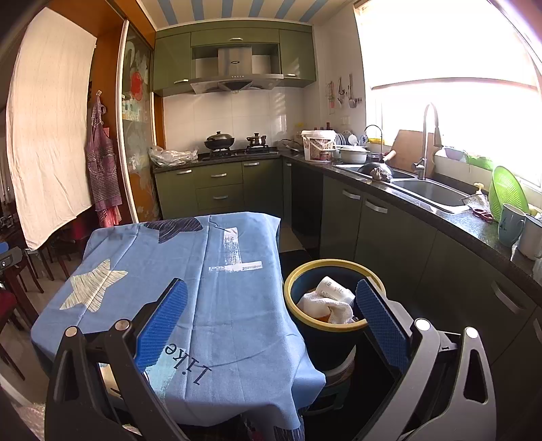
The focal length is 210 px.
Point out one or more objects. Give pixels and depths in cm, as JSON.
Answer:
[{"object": "dark counter", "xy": [440, 217], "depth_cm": 43.8}, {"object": "white pill bottle", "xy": [333, 288], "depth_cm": 42.2}]

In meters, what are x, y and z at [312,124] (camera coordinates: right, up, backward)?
(0.500, 1.145, -2.183)

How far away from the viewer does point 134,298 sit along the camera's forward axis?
347mm

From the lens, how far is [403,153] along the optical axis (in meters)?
1.073

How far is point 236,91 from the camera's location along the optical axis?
2020mm

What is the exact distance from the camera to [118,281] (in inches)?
15.38

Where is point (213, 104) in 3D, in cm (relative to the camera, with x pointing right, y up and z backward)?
(-64.7, 139.0, -210.7)

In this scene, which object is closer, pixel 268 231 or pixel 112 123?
pixel 268 231

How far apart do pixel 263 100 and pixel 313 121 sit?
65.8 centimetres

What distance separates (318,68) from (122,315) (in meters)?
2.508

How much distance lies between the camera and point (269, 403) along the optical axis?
0.598ft

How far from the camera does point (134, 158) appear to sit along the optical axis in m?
1.388

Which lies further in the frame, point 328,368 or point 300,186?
point 300,186

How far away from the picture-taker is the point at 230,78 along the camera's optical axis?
5.456 feet

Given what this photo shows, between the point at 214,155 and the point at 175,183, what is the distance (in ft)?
1.638

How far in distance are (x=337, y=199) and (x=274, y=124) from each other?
170.1 cm

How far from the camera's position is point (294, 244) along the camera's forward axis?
6.222 feet

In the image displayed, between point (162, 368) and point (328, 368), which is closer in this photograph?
point (162, 368)
